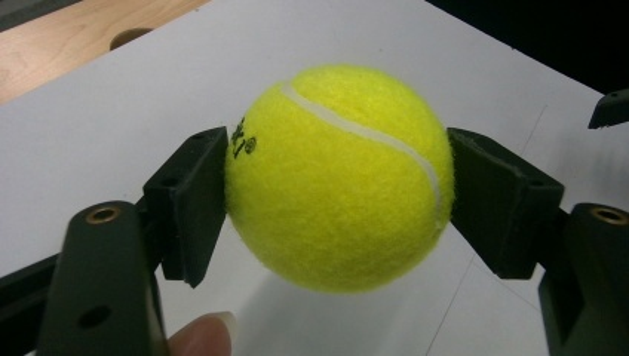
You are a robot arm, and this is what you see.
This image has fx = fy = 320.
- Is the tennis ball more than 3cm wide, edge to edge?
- Yes.
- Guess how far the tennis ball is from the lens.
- 8.0cm.
